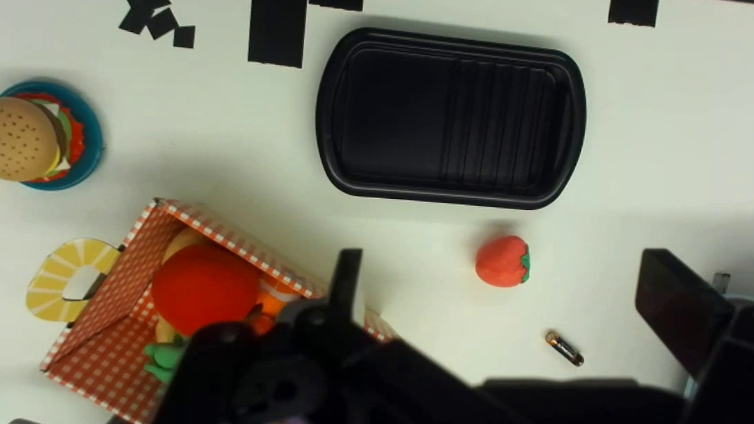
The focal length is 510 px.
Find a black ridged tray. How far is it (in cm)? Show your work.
Position in the image: (398, 120)
Opposite edges: (316, 106), (583, 137)
Apparent size = √((583 - 316)² + (137 - 106)²) = 269 px
True size ≈ 25.6 cm
Depth = focal length · true size / apparent size = 510 · 25.6 / 269 = 48.5 cm
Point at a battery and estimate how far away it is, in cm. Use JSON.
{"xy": [564, 348], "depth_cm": 56.8}
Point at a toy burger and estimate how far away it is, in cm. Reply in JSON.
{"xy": [20, 137], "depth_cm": 42.2}
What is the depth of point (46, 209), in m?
0.495
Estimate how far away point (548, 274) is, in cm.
54.9
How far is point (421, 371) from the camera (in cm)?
9.1
